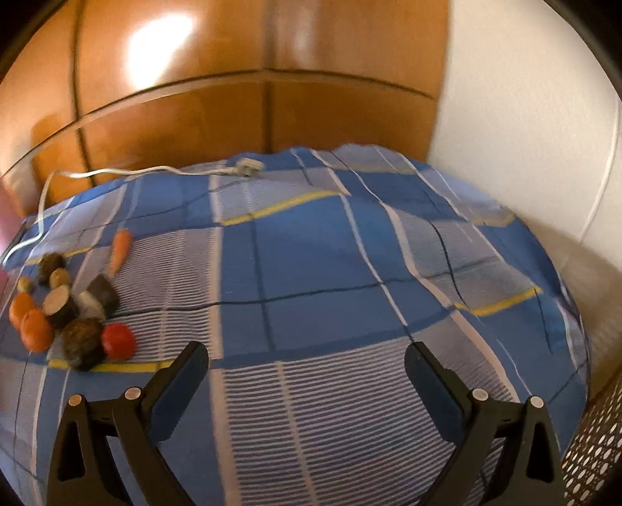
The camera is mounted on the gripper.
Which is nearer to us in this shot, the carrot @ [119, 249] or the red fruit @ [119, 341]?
the red fruit
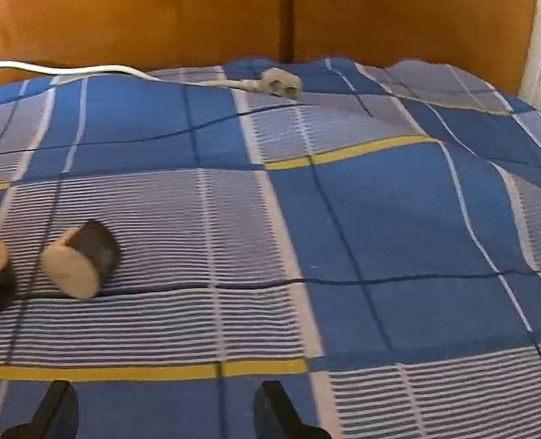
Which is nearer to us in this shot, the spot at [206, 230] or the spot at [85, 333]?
the spot at [85, 333]
